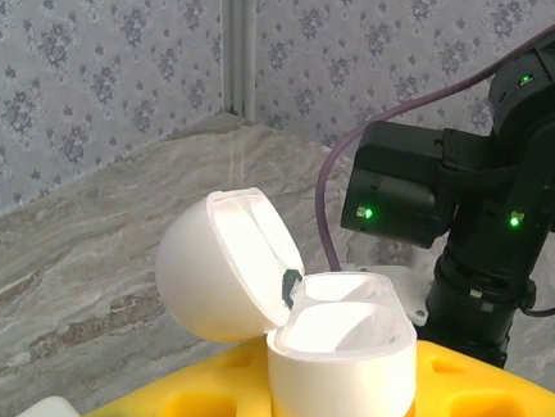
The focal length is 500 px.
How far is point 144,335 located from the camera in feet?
1.518

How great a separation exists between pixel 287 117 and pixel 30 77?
43.0cm

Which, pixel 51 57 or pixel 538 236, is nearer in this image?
pixel 538 236

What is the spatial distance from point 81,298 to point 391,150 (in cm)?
35.7

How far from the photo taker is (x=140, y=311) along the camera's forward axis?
0.486 metres

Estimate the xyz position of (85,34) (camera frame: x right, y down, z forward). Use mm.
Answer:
(-236, -216, 632)

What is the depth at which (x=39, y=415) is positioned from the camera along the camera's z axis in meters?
0.372

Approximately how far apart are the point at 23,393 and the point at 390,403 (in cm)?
42.4

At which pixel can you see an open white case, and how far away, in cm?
[342,356], 6.0 cm

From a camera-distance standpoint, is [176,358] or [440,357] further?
[176,358]

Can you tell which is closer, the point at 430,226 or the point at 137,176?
the point at 430,226

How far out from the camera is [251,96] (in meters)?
0.918

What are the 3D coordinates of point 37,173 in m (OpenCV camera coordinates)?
(-0.296, -0.044, 0.650)

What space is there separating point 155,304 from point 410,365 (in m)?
0.456

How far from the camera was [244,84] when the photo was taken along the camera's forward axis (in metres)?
0.904

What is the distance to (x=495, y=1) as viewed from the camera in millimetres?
623

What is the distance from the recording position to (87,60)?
2.135 feet

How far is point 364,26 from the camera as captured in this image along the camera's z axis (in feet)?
2.432
